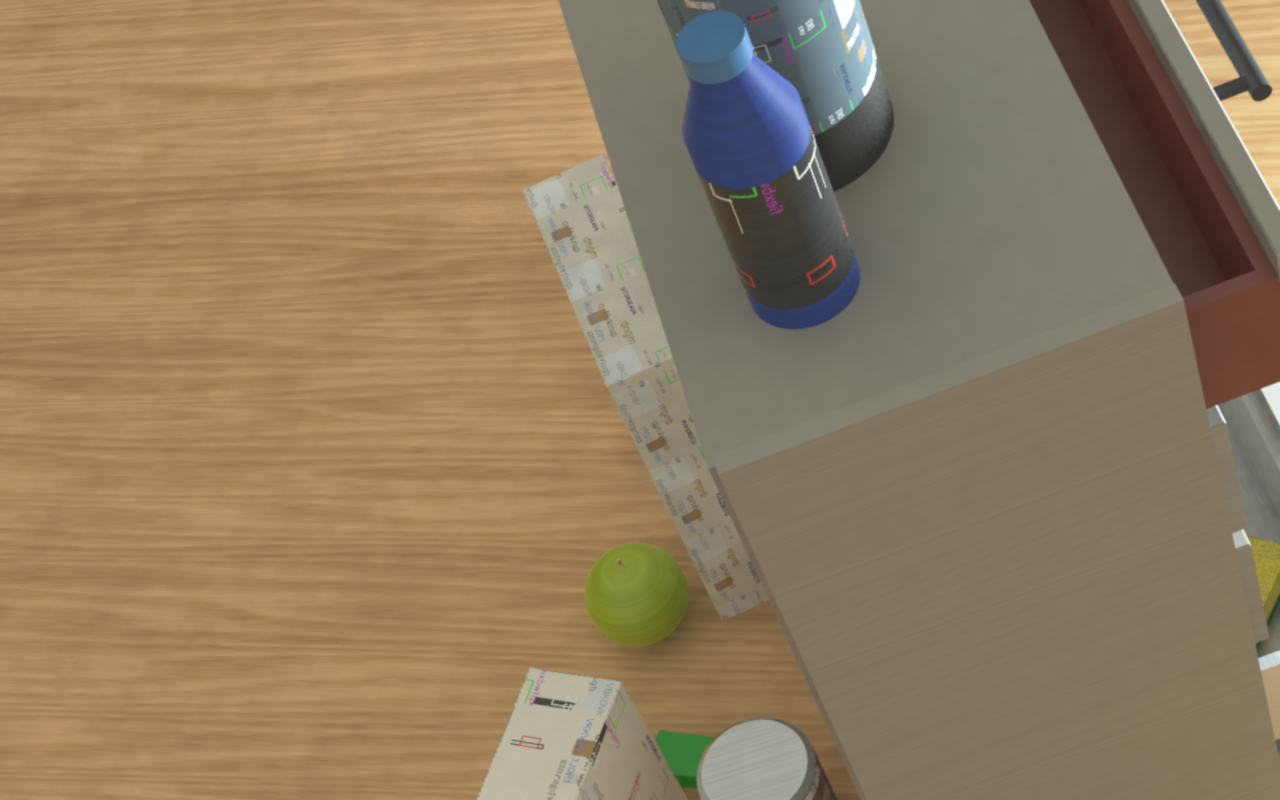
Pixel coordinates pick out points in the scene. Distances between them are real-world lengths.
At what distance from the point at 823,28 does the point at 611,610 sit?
649 millimetres

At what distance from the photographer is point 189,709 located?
1870mm

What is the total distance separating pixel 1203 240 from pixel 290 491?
87.2cm

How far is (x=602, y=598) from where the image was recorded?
175.0cm

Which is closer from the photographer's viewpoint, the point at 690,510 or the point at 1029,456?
the point at 1029,456

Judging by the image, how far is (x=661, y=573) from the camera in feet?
5.743

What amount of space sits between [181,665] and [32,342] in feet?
1.270

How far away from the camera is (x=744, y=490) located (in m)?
1.182

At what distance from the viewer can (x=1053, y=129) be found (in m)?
1.238

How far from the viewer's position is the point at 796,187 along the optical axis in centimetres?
114.2

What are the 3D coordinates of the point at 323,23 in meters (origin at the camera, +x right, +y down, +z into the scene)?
(-0.277, -0.329, 2.291)

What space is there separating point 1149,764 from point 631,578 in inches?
16.94

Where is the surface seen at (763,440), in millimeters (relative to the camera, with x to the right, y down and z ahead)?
(55, 18, 1174)

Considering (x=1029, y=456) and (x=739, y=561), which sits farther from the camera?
(x=739, y=561)

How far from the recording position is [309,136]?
7.238 ft

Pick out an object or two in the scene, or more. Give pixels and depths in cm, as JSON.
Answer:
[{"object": "bottle", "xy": [764, 178], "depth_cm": 113.0}]

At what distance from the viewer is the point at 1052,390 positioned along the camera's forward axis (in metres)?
1.179

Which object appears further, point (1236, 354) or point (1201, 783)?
point (1201, 783)
